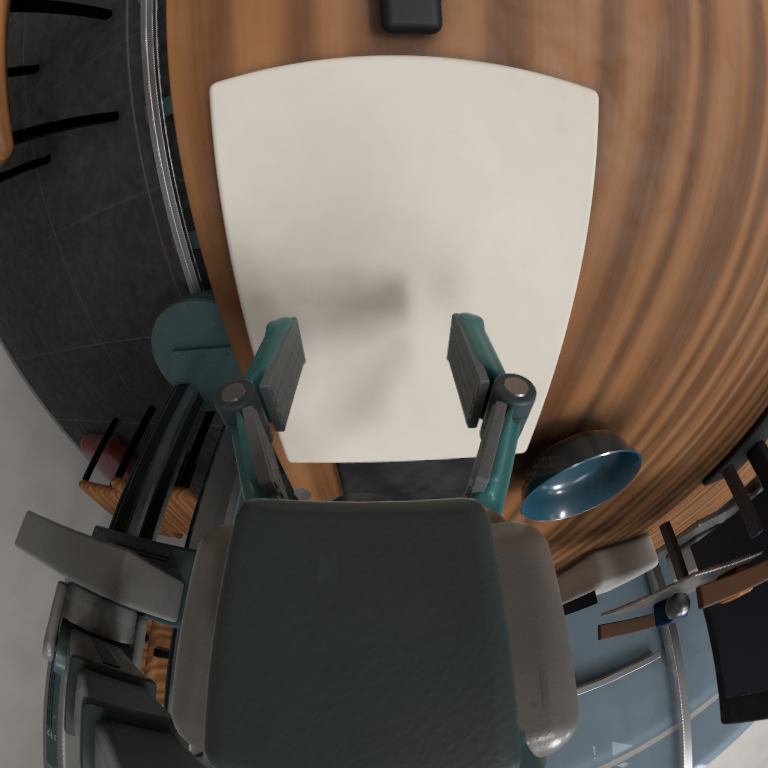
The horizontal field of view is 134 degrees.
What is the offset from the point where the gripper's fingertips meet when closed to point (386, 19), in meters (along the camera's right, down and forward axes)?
(0.005, -0.154, -0.053)

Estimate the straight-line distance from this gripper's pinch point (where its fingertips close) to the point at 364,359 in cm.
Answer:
7.0

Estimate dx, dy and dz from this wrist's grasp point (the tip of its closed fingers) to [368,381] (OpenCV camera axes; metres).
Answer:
(-0.006, 0.012, 0.079)

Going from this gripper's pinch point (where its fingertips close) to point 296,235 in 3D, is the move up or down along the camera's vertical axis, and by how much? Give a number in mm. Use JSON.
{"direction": "up", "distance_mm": 64}

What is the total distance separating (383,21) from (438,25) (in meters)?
0.026

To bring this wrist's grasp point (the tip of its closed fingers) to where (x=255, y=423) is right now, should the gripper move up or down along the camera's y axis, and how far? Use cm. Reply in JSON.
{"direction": "down", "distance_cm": 2.6}

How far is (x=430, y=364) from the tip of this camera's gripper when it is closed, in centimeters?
7.9

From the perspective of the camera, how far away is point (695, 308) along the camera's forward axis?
7.88 inches

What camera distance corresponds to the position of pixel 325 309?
18.3 centimetres

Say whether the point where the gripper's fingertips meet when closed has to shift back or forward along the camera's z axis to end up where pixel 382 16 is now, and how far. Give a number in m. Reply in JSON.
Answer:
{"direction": "back", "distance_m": 0.053}

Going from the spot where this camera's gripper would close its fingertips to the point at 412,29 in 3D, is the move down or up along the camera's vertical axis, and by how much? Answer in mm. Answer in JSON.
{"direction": "up", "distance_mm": 152}

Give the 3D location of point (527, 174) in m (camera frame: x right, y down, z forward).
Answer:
(0.075, -0.109, 0.135)

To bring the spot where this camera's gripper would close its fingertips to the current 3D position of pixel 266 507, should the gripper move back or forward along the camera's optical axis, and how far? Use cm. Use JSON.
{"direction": "back", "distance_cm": 10.0}

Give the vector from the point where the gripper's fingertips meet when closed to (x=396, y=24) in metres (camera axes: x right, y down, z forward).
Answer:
(0.010, -0.152, -0.051)

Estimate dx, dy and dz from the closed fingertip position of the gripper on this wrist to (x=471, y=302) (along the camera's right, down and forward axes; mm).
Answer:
(55, -33, 46)

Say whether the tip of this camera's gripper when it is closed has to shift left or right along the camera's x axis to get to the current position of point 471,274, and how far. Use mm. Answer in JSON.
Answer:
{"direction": "right", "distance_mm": 53}

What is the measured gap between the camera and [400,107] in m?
0.117

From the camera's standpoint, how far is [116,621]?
0.996 ft
